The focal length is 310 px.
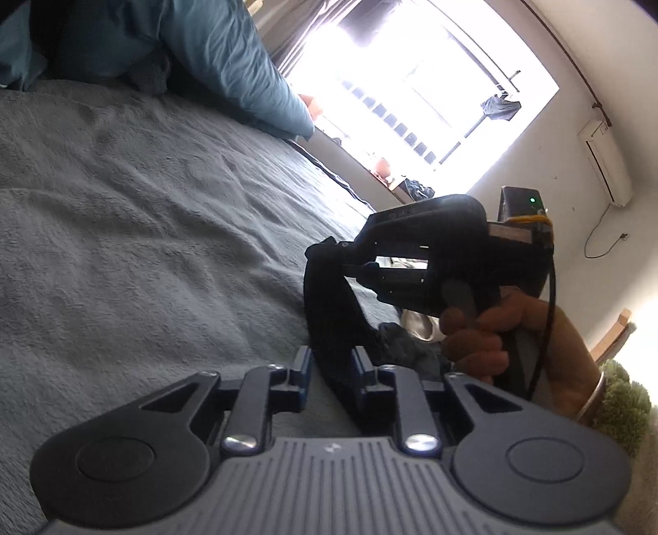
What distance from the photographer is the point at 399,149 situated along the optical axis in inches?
96.64

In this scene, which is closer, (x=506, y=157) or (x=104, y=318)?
(x=104, y=318)

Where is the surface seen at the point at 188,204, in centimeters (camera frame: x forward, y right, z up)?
(25.5, -13.0, 7.2)

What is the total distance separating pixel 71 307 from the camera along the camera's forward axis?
4.13 inches

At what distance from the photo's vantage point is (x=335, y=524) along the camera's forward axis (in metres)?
0.040

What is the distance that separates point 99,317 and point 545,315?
0.828 feet

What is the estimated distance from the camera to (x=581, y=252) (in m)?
2.020

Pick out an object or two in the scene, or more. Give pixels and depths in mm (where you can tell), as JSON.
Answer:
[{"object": "teal duvet", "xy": [230, 54], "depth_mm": 432}, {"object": "black garment", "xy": [329, 313], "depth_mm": 257}, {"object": "bright window", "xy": [411, 82]}, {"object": "grey bed blanket", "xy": [123, 206], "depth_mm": 183}]

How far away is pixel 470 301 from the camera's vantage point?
0.641ft

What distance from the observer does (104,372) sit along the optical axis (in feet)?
0.326

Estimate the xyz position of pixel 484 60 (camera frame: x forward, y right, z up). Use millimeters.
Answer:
(1919, 1344, 1936)

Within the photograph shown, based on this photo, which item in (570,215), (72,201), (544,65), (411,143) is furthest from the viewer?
(411,143)

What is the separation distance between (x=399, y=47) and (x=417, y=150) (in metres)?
0.992

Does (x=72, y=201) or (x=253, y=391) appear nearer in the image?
(x=253, y=391)

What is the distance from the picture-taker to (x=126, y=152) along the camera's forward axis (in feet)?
0.762

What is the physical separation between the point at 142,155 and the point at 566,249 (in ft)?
9.315

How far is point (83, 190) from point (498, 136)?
2598mm

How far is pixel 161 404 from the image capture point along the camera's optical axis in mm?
73
